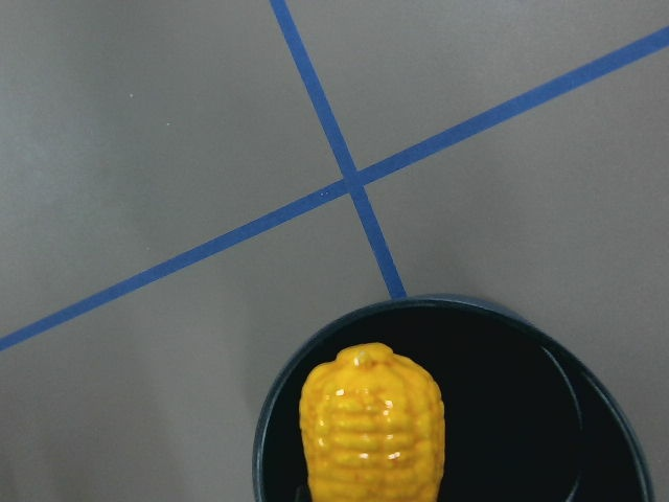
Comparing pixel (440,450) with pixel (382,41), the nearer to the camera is pixel (440,450).
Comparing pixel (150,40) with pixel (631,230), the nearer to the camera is pixel (631,230).
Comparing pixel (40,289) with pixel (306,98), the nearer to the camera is pixel (306,98).
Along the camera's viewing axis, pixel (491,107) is 289 mm out.
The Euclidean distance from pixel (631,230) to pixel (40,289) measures 423 mm.
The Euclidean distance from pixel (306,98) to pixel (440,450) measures 240 mm.
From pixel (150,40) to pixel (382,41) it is 176 mm.
